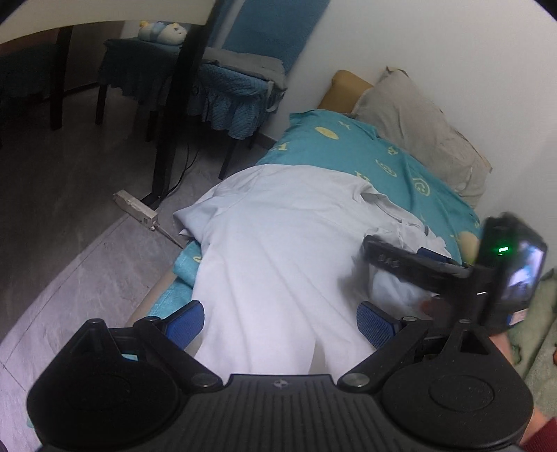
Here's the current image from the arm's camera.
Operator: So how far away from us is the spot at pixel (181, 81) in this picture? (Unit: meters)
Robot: It's 0.542 m away.
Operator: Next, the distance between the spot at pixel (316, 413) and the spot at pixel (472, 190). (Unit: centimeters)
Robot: Roughly 120.1 cm.
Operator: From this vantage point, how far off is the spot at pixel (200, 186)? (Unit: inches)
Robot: Estimated at 37.5 in.
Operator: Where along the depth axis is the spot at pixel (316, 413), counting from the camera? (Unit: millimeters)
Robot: 48 mm or so.
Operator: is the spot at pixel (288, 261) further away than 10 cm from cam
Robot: yep
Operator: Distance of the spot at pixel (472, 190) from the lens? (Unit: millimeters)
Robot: 890 mm or so.
